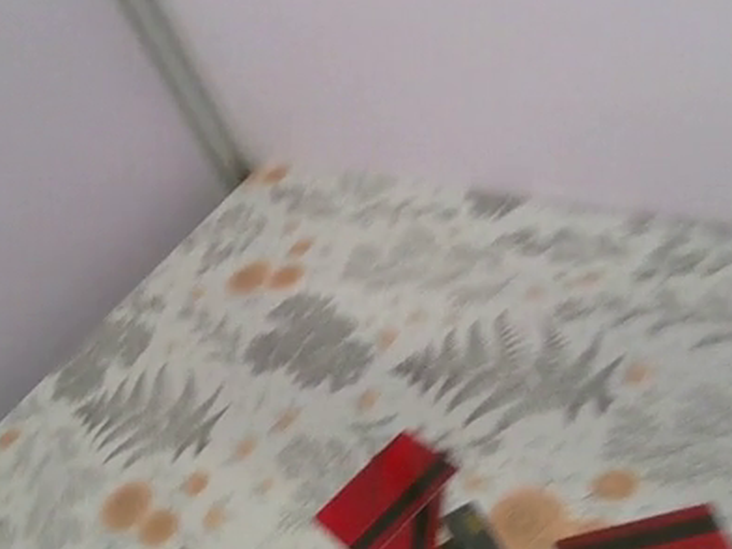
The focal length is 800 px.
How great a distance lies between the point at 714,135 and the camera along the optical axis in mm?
523

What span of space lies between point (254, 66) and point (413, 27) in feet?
0.667

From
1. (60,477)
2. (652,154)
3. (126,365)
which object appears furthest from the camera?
(126,365)

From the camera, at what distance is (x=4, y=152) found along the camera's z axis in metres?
0.692

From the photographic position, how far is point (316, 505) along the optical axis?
1.661ft

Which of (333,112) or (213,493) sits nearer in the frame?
(213,493)

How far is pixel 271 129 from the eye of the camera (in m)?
0.814

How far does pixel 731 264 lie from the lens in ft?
1.771

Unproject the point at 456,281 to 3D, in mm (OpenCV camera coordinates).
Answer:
(68, 6, 622)

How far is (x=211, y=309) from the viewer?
705mm

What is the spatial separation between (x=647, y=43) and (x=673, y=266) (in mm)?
149

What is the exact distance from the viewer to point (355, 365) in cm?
59.1

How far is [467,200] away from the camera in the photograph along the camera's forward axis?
27.26 inches

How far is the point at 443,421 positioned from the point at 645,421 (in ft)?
0.409

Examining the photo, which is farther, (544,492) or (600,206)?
(600,206)

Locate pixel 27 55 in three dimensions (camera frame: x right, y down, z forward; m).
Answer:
(-0.293, -0.188, 0.693)

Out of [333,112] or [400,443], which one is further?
[333,112]

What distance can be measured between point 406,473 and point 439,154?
29.8 cm

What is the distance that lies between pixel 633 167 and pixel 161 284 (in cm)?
43.5

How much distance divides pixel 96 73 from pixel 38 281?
0.653 ft

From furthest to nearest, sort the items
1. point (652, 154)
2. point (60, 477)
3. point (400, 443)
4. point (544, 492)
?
point (60, 477) → point (652, 154) → point (400, 443) → point (544, 492)

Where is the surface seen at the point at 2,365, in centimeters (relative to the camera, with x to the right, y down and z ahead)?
(-33.7, 8.4, 72.1)

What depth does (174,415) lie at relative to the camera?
2.026ft
